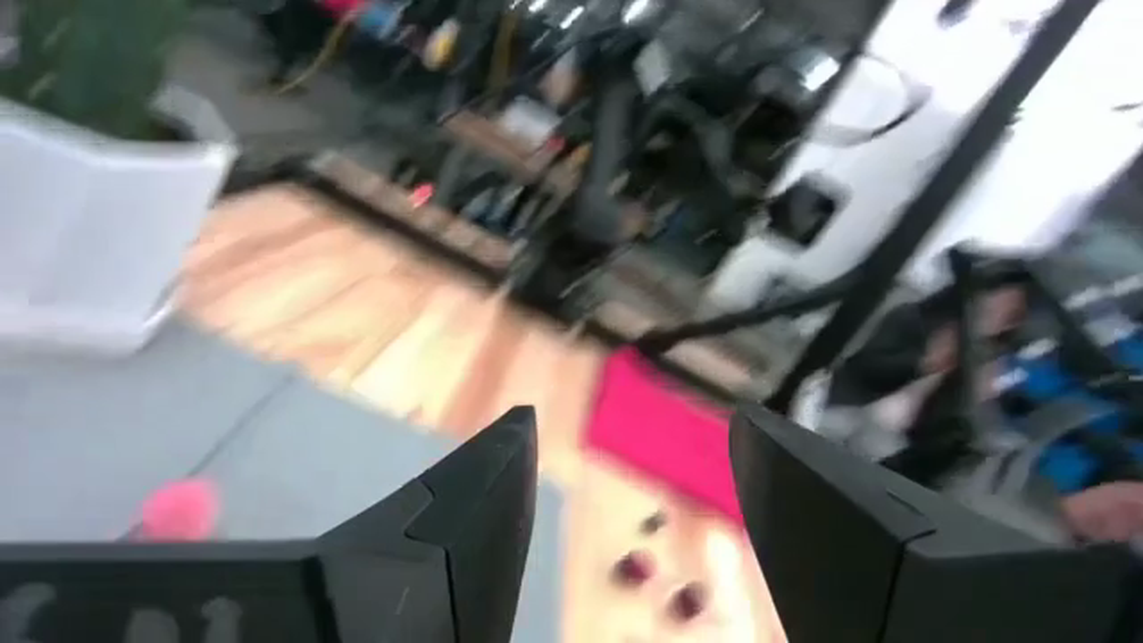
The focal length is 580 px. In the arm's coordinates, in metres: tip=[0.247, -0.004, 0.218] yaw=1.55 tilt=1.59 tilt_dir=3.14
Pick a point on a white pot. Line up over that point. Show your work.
White pot: pixel (104, 197)
Where the gripper would land: below the picture
Offset right in the picture ≈ -0.236 m
Offset up in the picture ≈ 0.205 m
Picture right, in the arm's axes = (cos(yaw), sin(yaw)) = (cos(1.55), sin(1.55)) = (0.021, 1.000)
Picture up, in the arm's axes = (-sin(yaw), cos(yaw)) = (-1.000, 0.021)
Move = offset right * picture right + offset up * picture up = -0.236 * (0.021, 1.000) + 0.205 * (-1.000, 0.021) = (-0.210, -0.232) m
Target = tip + move = (0.247, -0.004) + (-0.210, -0.232) = (0.037, -0.236) m
Length of the move = sqrt((-0.210)^2 + (-0.232)^2) = 0.313 m
Lined up before the move (within 0.02 m)? 0.313 >= 0.02, so no
